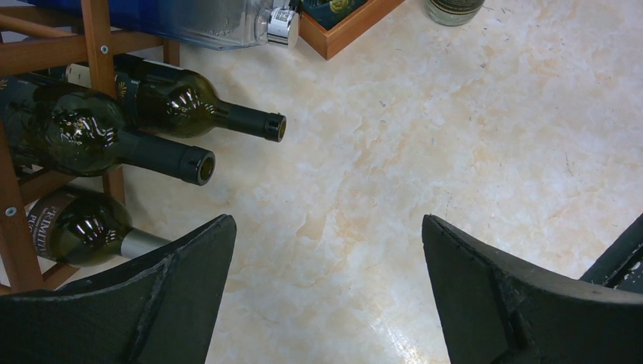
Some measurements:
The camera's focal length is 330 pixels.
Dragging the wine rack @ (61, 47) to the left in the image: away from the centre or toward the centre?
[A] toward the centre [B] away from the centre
B
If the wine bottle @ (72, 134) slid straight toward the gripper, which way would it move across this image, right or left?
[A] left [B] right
B
